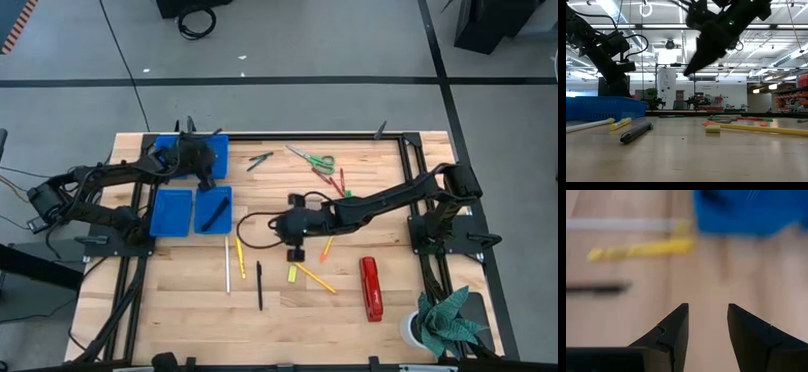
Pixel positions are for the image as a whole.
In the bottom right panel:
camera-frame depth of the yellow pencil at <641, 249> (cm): 23.5
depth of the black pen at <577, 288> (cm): 20.7
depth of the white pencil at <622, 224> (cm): 24.9
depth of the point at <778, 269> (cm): 26.1
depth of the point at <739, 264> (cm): 25.4
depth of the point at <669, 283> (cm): 22.6
